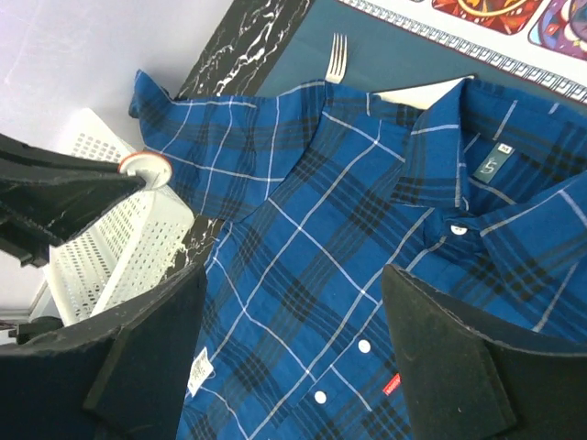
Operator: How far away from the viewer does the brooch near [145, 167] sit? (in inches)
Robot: 11.6 in
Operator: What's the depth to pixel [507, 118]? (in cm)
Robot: 30.7 cm
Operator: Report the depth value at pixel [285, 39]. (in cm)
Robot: 51.9 cm
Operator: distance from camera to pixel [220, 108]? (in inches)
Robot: 21.9 in
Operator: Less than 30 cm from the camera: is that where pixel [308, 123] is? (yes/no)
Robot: no
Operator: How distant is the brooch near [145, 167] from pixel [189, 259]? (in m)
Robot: 0.279 m
